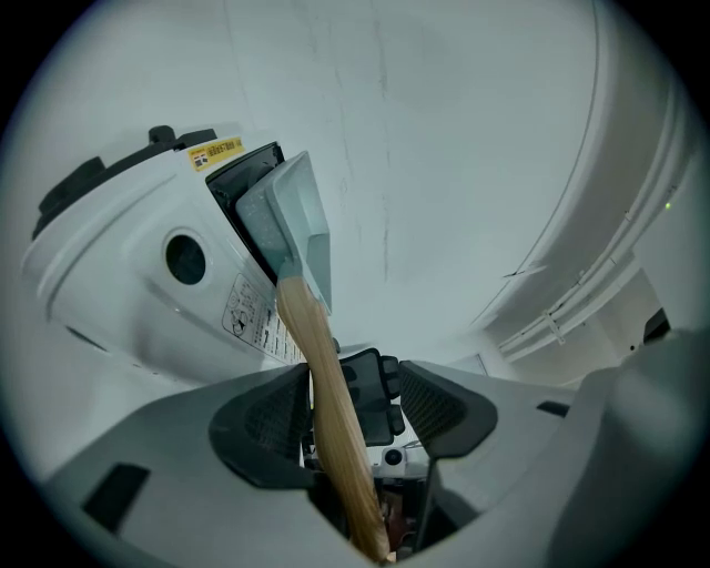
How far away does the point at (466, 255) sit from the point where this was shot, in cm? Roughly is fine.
77 centimeters
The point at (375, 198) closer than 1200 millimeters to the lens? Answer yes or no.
yes
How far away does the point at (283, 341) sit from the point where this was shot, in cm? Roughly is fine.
14 centimeters
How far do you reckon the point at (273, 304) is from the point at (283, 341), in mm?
35 millimeters
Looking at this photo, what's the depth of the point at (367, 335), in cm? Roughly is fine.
134 centimeters
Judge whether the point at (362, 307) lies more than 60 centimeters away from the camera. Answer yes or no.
yes
